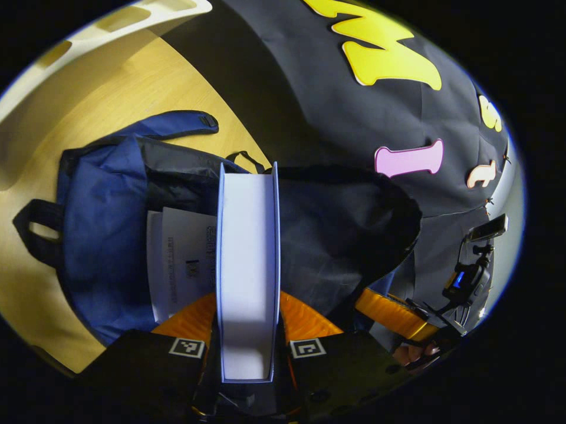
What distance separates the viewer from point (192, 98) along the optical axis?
0.888 feet

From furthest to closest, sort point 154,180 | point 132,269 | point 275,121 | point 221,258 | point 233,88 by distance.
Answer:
1. point 275,121
2. point 233,88
3. point 154,180
4. point 132,269
5. point 221,258

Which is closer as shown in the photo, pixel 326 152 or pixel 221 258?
pixel 221 258

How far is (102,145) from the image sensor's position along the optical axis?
10.8 centimetres

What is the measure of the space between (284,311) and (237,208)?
0.275 ft

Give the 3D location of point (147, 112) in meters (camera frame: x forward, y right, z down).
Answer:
(0.184, -0.193, -0.174)

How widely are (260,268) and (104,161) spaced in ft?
0.587

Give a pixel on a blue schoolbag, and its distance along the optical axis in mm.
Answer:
(102,235), 105 mm

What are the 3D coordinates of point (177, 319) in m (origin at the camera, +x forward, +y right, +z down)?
(0.080, -0.059, 0.073)

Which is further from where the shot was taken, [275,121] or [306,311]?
[275,121]

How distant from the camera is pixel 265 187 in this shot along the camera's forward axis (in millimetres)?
123

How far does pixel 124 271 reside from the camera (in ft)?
0.398

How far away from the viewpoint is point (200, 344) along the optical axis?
57 mm

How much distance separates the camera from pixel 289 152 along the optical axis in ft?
1.807

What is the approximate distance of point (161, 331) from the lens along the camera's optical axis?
63 mm

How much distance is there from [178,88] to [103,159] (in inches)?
9.47

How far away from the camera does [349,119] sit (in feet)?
1.324

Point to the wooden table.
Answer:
(135, 89)

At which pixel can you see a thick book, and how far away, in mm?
(248, 247), 109 mm

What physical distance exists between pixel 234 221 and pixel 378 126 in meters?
0.496
